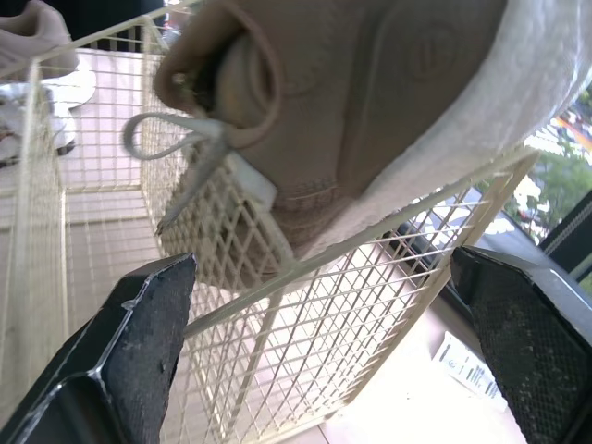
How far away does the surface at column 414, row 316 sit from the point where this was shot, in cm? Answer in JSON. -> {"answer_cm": 19.2}
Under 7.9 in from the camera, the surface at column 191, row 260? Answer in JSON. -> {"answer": true}
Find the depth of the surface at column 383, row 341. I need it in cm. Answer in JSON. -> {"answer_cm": 21.3}
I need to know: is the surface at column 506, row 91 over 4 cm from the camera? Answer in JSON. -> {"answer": true}
